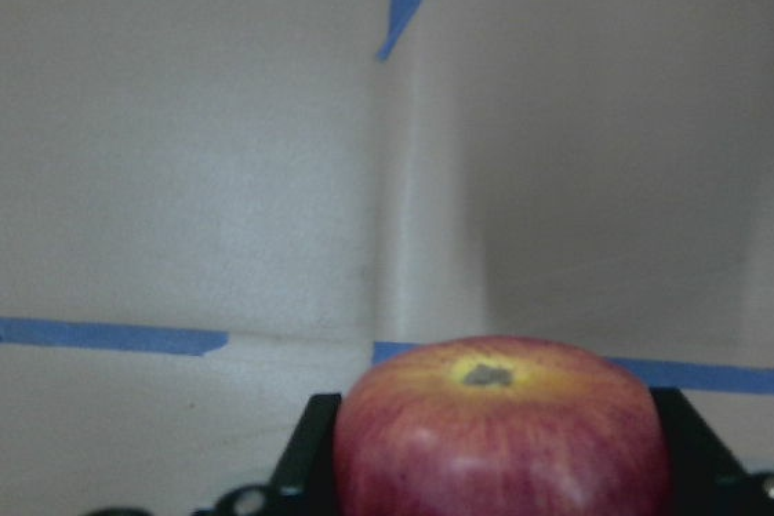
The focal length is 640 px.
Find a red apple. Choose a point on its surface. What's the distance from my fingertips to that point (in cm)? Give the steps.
Where the fingertips would meet: pixel (491, 415), depth ≈ 16.0 cm
Red apple: pixel (479, 425), depth ≈ 13.0 cm
Ahead = object depth − fingertip depth = 13.0 − 16.0 = -3.0 cm
Right of the fingertips ≈ -0.5 cm
Down from the fingertips ≈ -0.9 cm
Distance = √(ahead² + right² + down²) = √((-3.0)² + (-0.5)² + (-0.9)²) = 3.2 cm
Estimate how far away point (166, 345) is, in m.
0.22
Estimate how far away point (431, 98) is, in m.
0.20
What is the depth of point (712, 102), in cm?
19.6
